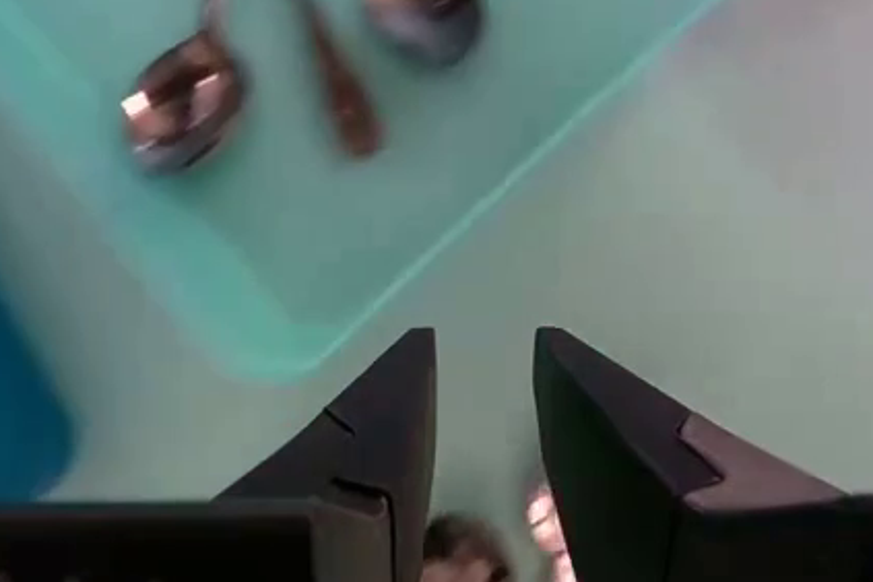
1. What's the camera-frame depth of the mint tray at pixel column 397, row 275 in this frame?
From where the picture was taken, the mint tray at pixel column 397, row 275 is about 226 millimeters away.
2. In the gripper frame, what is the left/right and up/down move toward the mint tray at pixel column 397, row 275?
Aligning the claw with the mint tray at pixel column 397, row 275 in the end effector's frame takes 24 millimeters left and 31 millimeters down.
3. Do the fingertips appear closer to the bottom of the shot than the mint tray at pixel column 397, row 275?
Yes.
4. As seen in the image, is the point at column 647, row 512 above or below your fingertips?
The point at column 647, row 512 appears below the fingertips in the image.
